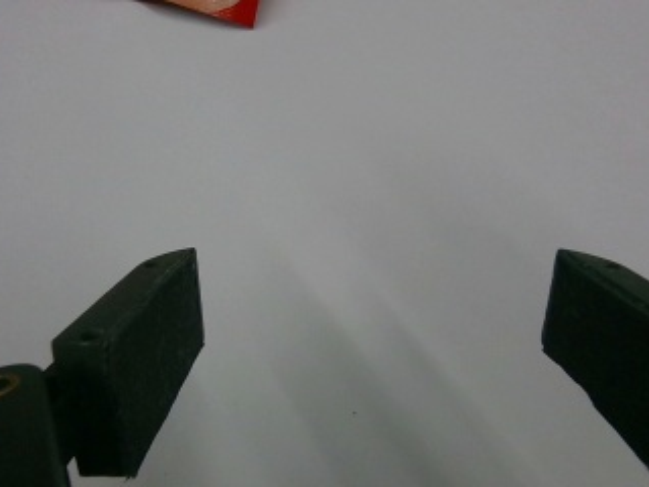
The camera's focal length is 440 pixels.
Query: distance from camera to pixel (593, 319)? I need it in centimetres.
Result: 8.1 cm
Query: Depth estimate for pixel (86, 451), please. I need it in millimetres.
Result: 67 mm
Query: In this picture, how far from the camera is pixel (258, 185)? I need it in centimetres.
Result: 16.6 cm
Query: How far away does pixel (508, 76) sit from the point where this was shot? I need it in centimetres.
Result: 21.3 cm
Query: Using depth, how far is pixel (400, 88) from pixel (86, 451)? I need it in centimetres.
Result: 18.4 cm
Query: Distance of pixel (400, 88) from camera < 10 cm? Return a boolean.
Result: False
